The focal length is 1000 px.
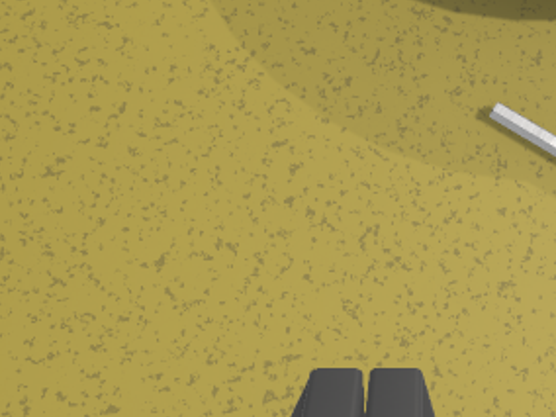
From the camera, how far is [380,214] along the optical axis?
19.9cm

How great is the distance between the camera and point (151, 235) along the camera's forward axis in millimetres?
201

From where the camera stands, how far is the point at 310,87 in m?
0.208

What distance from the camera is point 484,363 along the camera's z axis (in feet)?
0.622
